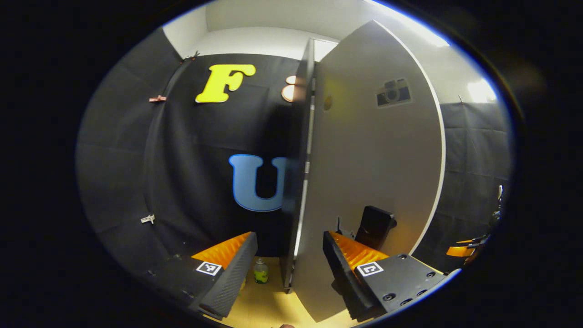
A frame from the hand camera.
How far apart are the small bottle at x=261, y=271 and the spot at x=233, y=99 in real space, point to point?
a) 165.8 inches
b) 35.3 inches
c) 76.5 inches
b
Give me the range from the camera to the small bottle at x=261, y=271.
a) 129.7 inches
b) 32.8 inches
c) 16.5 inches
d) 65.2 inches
c
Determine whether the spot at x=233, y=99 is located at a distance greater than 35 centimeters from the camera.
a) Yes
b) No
a
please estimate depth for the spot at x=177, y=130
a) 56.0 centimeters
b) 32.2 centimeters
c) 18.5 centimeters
a
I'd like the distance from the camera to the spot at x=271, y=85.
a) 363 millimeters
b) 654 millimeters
b
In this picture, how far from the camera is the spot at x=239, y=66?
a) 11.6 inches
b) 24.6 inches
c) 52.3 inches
b
